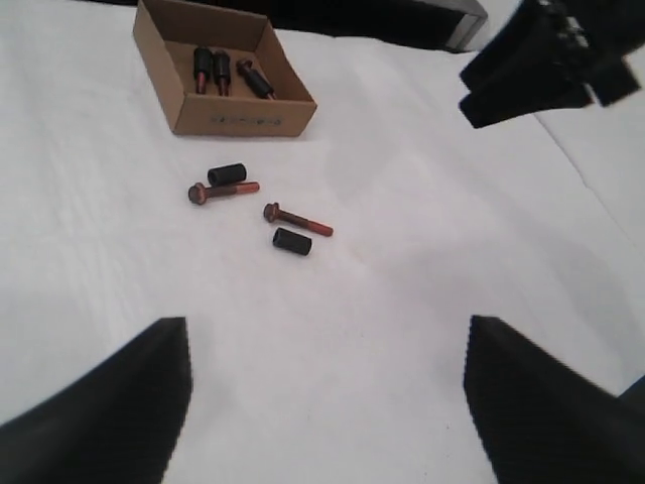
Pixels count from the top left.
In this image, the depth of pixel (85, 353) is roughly 32.9 cm.
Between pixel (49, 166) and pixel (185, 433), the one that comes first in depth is pixel (185, 433).
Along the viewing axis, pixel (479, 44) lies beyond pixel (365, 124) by 33.6 cm.
